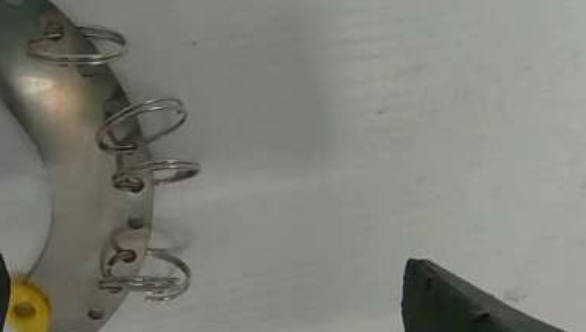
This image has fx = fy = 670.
**Question:** In three-dimensional space, how far apart are the spot at (242, 25) and the spot at (493, 255)? Roughly is fine.
**Answer:** About 11 cm.

**Question:** Not the pixel distance, the real one: how far is the spot at (135, 137) from the spot at (441, 13)? Roughly is fine.
**Answer:** About 8 cm.

**Question:** Work out how far the spot at (284, 10) is from the spot at (253, 114). Roughly is fine.
**Answer:** About 3 cm.

**Question:** Estimate how far from the lens the spot at (242, 25) is. Roughly is fine.
**Answer:** About 16 cm.

**Question:** If I'm looking through this camera, how far away is the spot at (355, 24)? Roughly is fine.
**Answer:** About 17 cm.

**Question:** does the spot at (441, 13) sit further than 33 cm away from the lens
Yes or no?
**Answer:** No.

**Question:** Compare the spot at (493, 255) with the spot at (135, 137): which one is closer to the camera?
**Answer:** The spot at (135, 137).

